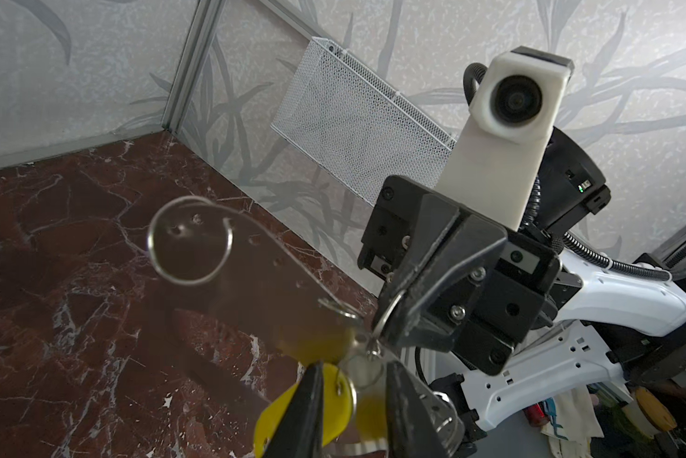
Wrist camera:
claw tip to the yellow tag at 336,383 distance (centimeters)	0.6
